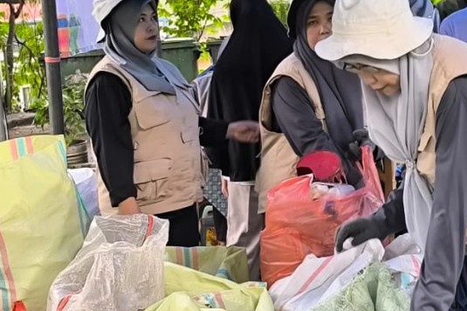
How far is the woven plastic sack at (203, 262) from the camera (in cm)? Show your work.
Edge pixels: (165, 260), (247, 264)
Real size ~ 28.5 cm
Size in the image = sqrt((247 - 165)**2 + (264 - 260)**2) = 82 px
Focal length ~ 870 px
Distance from the camera = focal length * real size / size in the image = 870 * 28.5 / 82 = 302.4 cm
